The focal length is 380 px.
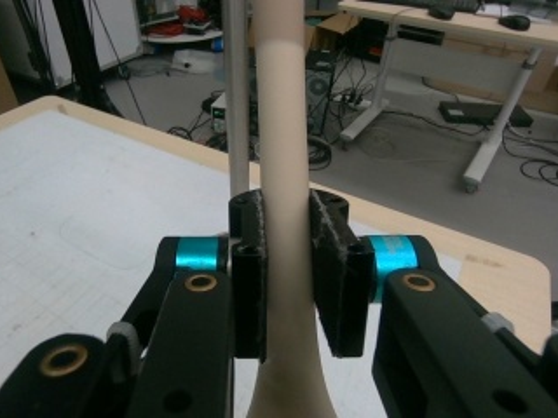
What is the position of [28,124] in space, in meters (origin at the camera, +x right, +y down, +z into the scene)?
(-0.483, -0.163, 0.687)

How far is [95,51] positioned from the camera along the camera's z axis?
139.9 cm

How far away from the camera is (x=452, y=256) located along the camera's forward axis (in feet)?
1.60

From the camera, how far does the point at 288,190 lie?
10.0cm

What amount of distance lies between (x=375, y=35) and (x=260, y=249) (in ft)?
9.81

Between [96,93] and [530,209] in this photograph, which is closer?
[96,93]

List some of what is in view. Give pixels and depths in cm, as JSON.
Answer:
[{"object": "pole", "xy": [236, 105], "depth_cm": 29.4}, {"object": "handle", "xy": [283, 131], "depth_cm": 10.0}]

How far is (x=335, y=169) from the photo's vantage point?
173.8 centimetres

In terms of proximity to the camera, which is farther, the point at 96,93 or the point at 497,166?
the point at 497,166

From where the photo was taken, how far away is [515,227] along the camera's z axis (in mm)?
1497

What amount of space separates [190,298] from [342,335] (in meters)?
0.04

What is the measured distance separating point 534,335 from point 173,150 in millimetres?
551

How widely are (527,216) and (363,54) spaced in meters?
1.75

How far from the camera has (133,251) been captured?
45.8 centimetres

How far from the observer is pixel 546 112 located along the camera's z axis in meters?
2.23

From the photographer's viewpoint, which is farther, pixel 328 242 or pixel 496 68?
pixel 496 68

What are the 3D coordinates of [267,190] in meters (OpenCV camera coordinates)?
(-0.003, -0.005, 0.102)

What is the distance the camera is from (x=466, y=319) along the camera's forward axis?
6.1 centimetres
